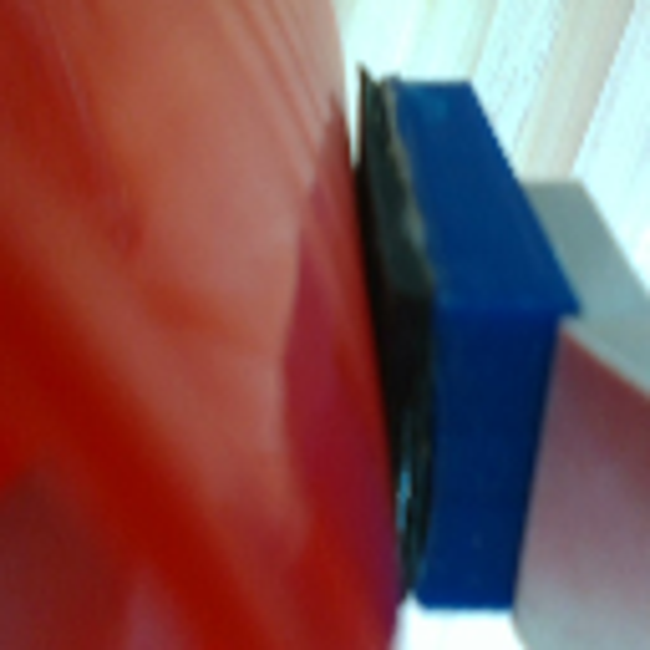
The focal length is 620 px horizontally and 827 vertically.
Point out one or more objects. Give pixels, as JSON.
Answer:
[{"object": "red cup", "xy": [180, 332]}]

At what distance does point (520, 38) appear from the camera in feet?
1.10

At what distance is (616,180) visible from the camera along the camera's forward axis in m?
0.35

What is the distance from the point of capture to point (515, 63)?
33.8cm

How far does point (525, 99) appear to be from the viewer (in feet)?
1.12

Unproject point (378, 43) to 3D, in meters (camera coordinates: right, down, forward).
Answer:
(0.028, -0.113, 0.338)

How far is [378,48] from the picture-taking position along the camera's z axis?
33.9 centimetres

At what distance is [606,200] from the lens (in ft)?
1.16

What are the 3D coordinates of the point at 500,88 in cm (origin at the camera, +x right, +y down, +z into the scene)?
(9.4, -9.5, 34.2)

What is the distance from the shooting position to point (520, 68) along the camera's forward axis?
13.33 inches

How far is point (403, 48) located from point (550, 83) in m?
0.08

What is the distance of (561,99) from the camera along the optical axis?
0.34 m
